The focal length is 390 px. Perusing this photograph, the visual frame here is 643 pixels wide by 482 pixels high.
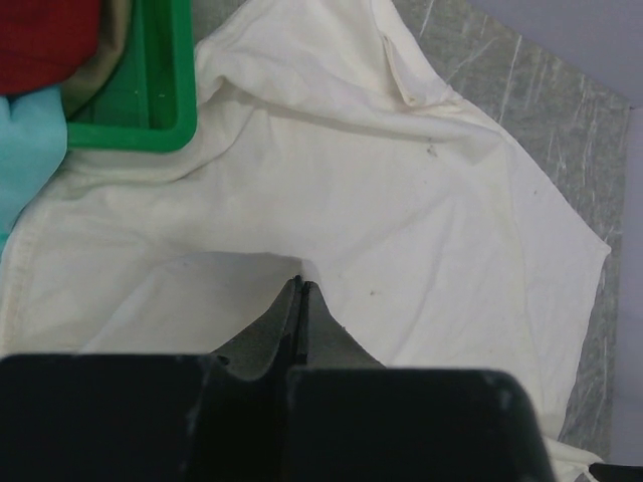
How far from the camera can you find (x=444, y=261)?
41.4 cm

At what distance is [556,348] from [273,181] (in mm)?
477

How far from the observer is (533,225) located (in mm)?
506

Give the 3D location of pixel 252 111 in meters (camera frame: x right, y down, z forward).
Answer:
(-0.051, -0.100, 0.297)

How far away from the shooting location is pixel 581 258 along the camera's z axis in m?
0.577

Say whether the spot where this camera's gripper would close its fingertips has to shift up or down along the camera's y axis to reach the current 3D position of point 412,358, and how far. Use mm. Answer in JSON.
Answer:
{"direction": "down", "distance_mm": 97}

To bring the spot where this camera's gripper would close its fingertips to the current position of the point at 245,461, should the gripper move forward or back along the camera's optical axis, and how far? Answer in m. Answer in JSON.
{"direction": "back", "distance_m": 0.094}

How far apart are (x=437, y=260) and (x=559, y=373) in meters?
0.306

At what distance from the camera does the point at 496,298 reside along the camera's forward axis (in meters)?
0.465

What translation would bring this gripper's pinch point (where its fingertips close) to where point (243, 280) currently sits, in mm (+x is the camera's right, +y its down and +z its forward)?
(-51, 10, 142)

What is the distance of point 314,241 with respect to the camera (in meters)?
0.329

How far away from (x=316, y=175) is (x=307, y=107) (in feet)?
0.187

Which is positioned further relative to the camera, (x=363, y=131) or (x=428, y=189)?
(x=428, y=189)

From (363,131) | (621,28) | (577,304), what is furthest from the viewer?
(577,304)

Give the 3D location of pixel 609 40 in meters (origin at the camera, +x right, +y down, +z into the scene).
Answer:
(0.363, -0.255, 0.488)

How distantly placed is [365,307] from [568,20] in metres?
0.415

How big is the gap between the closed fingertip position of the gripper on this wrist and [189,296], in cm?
14.9

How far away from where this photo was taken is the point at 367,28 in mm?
344

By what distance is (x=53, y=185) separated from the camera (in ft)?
0.718

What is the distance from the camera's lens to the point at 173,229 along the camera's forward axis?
269mm

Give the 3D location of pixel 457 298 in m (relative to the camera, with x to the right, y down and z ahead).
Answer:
(0.150, 0.060, 0.427)

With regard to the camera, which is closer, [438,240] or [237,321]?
[237,321]

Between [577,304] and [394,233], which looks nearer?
[394,233]

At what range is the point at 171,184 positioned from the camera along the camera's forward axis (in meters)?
0.267

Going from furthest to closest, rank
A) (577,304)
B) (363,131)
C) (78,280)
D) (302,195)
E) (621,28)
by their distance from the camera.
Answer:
(577,304) → (621,28) → (363,131) → (302,195) → (78,280)

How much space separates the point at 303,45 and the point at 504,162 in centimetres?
28.4

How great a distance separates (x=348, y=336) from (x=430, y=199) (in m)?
0.332
